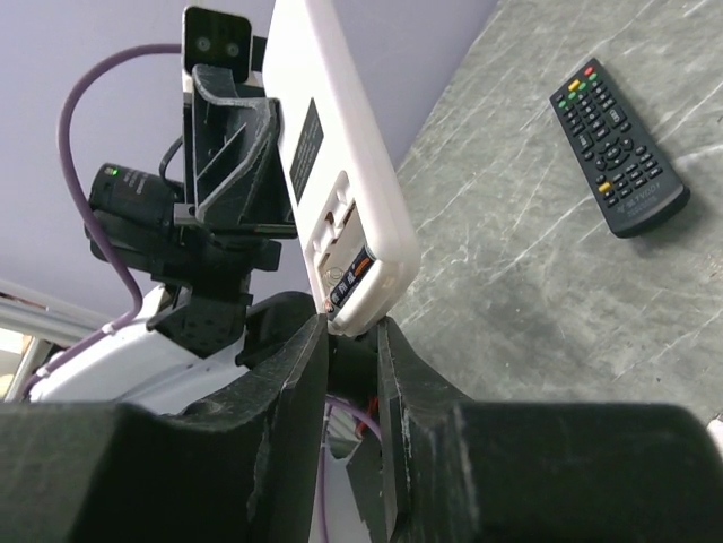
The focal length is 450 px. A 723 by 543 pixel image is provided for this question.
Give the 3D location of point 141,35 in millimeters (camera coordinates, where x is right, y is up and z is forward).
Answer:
(-277, 284, 535)

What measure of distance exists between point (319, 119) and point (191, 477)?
0.398ft

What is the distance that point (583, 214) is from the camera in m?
0.34

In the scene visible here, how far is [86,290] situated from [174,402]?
0.35m

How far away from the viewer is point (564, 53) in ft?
1.41

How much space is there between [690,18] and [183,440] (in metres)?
0.43

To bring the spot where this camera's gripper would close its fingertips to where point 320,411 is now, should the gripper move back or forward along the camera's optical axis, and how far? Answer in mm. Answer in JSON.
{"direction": "back", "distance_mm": 27}

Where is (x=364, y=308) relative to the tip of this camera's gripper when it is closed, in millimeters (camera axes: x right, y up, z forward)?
(4, 7, -19)

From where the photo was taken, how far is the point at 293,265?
2.382ft

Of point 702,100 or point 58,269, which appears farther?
point 58,269

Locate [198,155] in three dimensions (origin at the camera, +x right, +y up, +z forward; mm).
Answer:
(-92, 61, 237)

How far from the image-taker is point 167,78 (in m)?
0.56

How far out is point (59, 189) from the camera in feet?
1.92

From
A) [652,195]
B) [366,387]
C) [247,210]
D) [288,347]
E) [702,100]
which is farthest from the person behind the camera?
[366,387]

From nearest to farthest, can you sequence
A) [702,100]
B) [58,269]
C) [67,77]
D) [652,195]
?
[652,195] < [702,100] < [67,77] < [58,269]

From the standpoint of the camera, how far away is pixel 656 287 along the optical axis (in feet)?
0.88

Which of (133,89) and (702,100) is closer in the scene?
(702,100)

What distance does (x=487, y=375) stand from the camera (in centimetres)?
35.7

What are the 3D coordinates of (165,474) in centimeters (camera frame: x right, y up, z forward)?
(-2.0, -2.0, 4.2)

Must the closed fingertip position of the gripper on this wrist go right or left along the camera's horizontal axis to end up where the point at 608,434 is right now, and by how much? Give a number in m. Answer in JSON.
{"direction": "right", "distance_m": 0.023}

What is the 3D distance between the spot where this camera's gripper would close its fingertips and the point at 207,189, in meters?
0.13

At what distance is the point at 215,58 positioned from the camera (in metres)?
0.28

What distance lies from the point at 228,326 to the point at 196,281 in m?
0.04

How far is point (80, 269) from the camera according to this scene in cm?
63.9

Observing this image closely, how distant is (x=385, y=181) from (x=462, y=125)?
45.3 centimetres

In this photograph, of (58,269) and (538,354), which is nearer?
(538,354)

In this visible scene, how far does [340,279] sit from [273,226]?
0.11 metres
